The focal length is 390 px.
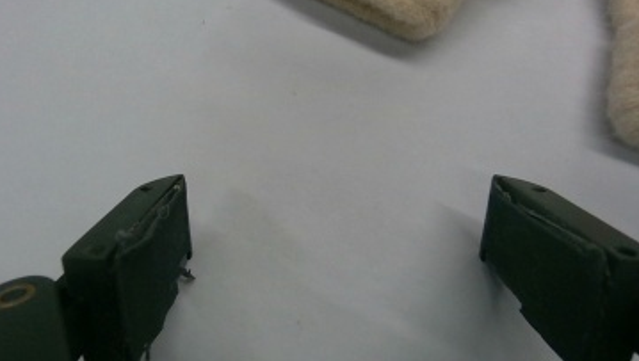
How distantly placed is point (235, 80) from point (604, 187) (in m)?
0.121

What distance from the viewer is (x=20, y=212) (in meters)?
0.106

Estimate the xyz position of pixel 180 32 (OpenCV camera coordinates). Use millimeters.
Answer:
(-52, -55, 142)

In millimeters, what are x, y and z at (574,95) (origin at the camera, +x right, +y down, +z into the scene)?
(88, -30, 136)

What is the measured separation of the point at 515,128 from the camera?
12.8 cm

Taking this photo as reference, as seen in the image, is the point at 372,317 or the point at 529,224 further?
the point at 372,317

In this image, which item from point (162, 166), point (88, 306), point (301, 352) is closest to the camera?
point (88, 306)

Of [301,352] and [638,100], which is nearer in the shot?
[301,352]

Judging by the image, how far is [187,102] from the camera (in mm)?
127

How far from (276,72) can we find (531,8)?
108mm

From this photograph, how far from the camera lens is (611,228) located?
2.65 inches

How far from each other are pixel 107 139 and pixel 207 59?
0.044 meters

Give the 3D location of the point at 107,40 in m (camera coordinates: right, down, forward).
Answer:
(-0.079, -0.052, 0.139)

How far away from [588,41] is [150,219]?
6.57 inches

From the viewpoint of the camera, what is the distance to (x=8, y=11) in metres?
0.144

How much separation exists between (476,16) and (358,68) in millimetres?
56

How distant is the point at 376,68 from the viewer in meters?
0.138

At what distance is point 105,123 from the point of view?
0.122 meters

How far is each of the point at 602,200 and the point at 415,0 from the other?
0.083 m

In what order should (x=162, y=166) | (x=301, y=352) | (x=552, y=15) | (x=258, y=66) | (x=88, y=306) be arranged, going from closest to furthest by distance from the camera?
(x=88, y=306) → (x=301, y=352) → (x=162, y=166) → (x=258, y=66) → (x=552, y=15)

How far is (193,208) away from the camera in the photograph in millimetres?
109

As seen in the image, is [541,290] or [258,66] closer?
[541,290]

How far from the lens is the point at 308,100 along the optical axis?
0.424ft
